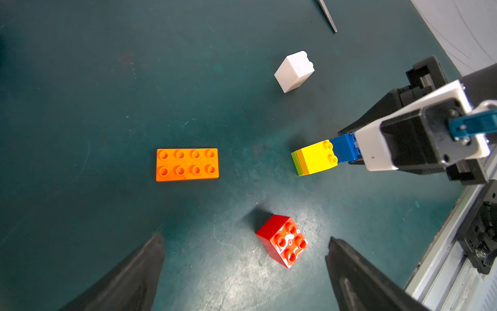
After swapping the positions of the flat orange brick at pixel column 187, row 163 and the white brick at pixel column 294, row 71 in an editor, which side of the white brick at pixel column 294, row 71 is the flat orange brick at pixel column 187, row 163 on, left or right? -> right
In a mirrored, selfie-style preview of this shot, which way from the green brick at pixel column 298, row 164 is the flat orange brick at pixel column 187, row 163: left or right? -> right
